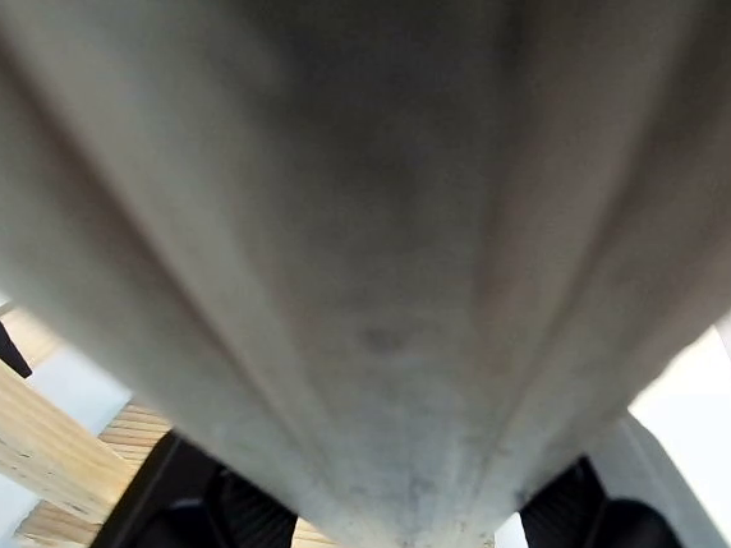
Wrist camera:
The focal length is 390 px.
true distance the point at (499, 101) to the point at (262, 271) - 3.4 centimeters.
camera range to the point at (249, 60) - 4.4 centimeters.
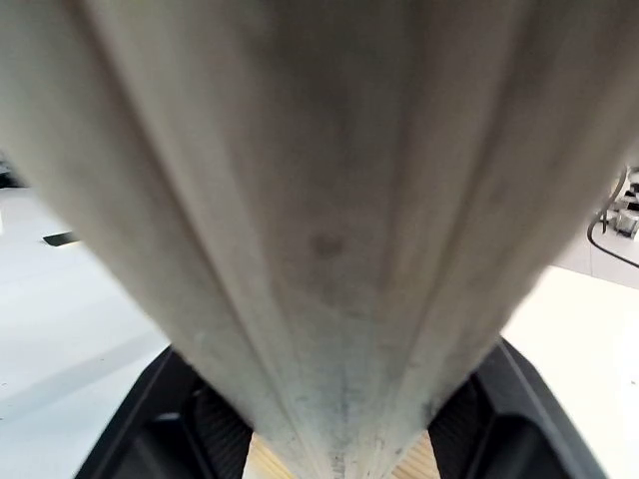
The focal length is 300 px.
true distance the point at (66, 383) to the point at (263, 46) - 36.2 centimeters.
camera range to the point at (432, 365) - 5.7 centimeters.
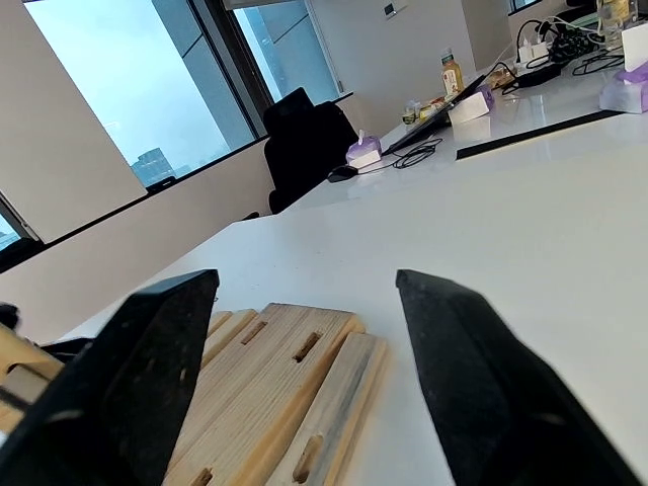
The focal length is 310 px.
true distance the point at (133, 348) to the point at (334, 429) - 17.1 centimeters.
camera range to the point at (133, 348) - 6.1 centimeters.
